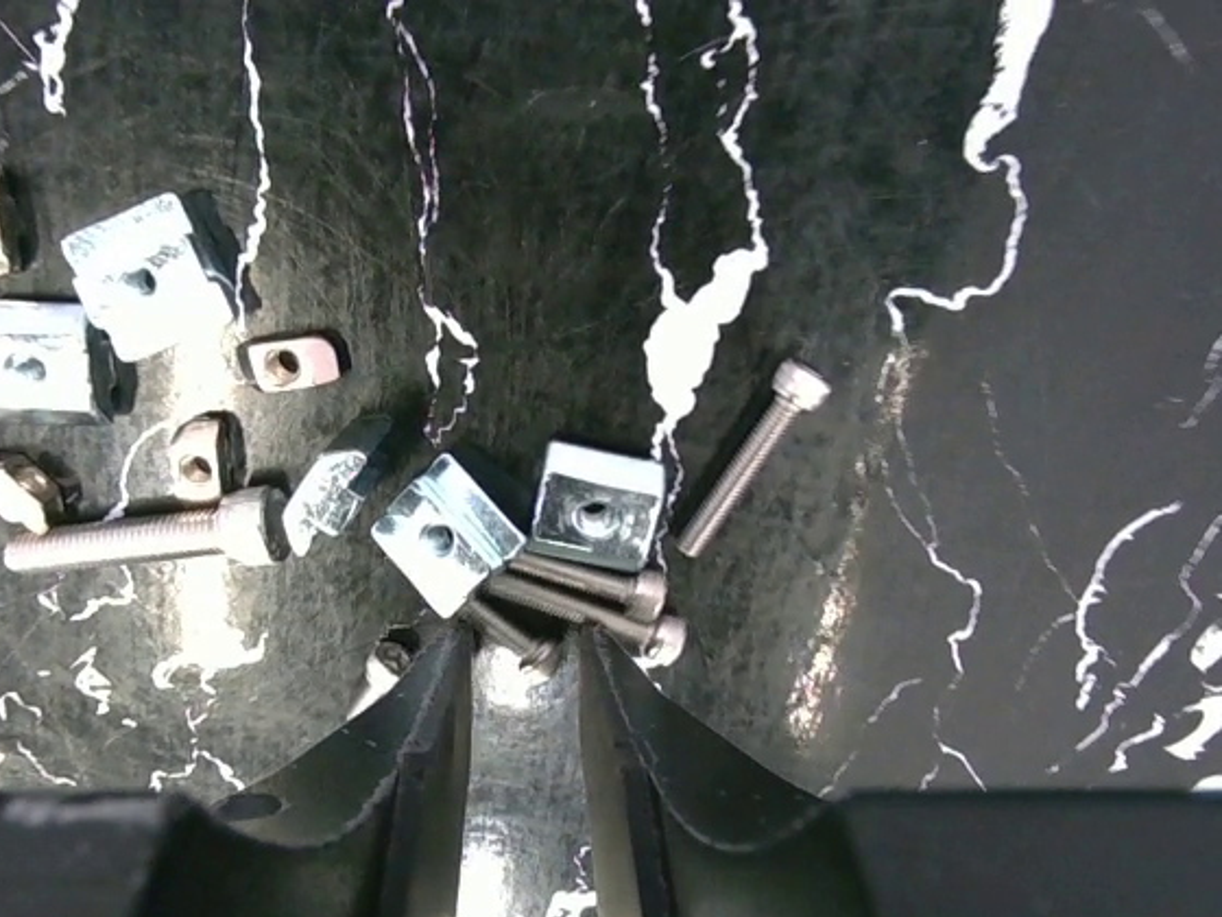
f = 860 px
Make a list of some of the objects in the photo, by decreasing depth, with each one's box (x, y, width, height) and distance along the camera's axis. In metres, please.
large silver bolt: [458, 598, 105, 85], 0.153 m
large silver bolt: [484, 572, 203, 94], 0.150 m
large silver bolt: [506, 552, 162, 70], 0.146 m
small square metal nut: [530, 441, 136, 131], 0.137 m
small square metal nut: [168, 413, 74, 91], 0.136 m
small square metal nut: [373, 454, 151, 164], 0.135 m
large silver bolt: [4, 487, 286, 85], 0.134 m
small square metal nut: [236, 334, 104, 59], 0.133 m
large silver bolt: [676, 360, 153, 197], 0.130 m
small square metal nut: [61, 194, 172, 168], 0.126 m
small square metal nut: [284, 415, 109, 142], 0.122 m

